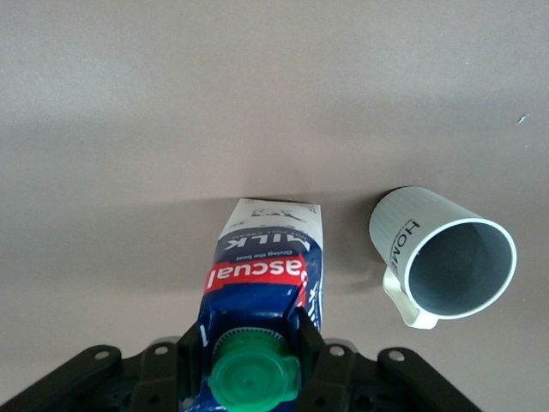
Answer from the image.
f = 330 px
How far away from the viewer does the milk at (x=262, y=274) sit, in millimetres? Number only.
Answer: 149
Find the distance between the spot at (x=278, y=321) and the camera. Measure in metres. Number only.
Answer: 0.14
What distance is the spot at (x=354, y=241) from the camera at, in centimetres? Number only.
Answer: 33
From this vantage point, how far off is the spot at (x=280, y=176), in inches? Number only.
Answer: 12
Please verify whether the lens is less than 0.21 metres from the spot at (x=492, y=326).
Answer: No
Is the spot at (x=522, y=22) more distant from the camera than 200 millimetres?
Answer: Yes
